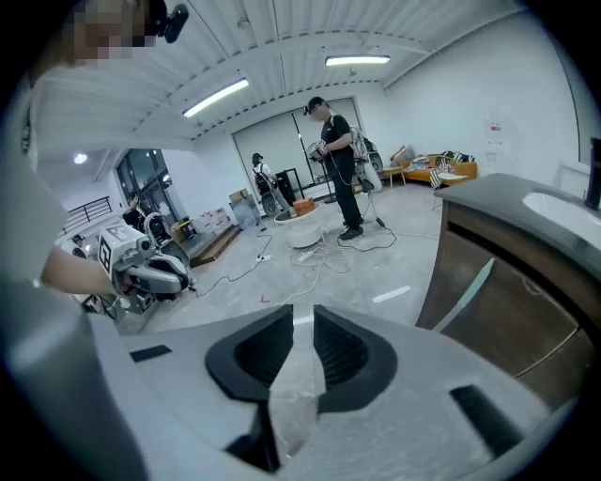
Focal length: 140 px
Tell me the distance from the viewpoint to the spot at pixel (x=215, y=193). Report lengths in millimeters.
3930 mm

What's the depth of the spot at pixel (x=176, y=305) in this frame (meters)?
1.477 m

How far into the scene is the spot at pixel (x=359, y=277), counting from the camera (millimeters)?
1107 mm

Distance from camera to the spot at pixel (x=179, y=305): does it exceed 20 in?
yes

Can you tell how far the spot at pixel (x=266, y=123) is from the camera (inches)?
131.2 in

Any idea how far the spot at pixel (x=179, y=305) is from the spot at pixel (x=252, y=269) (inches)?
46.1 in

